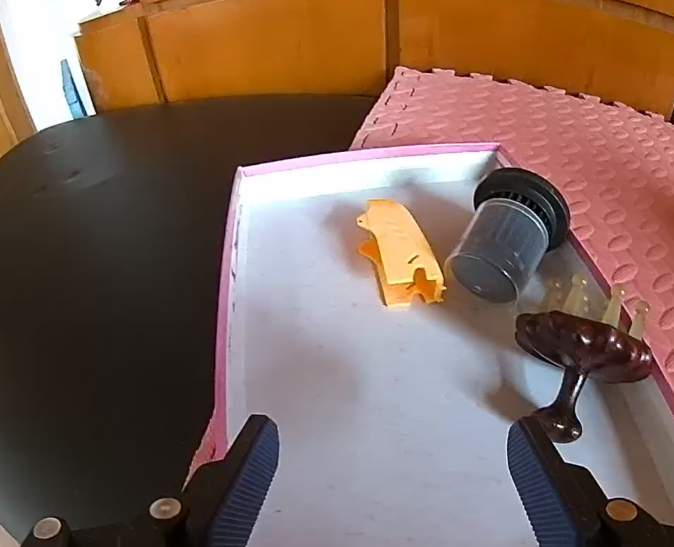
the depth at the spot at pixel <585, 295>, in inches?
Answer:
5.9
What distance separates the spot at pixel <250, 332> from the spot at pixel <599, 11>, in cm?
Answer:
49.5
